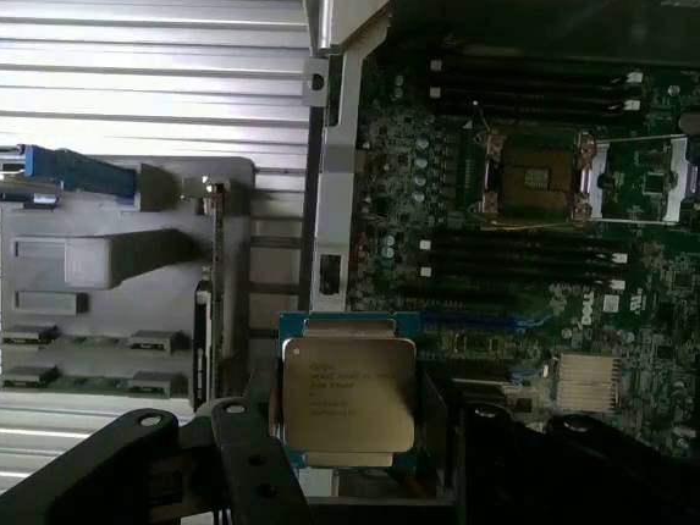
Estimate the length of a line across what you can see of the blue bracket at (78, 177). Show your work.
True span ≈ 2.3 cm
Endpoints: (75, 191), (84, 155)
Span in the image = sqrt((84 - 75)^2 + (191 - 155)^2) = 37 px
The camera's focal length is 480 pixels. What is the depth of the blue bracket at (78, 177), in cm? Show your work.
Distance from the camera = focal length * true span / span in the image = 480 * 2.3 / 37 = 29.8 cm
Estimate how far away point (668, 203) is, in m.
0.325
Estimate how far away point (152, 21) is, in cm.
40.4
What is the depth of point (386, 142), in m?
0.381
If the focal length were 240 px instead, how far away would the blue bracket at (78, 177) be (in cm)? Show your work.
Distance from the camera = focal length * true span / span in the image = 240 * 2.3 / 37 = 14.9 cm
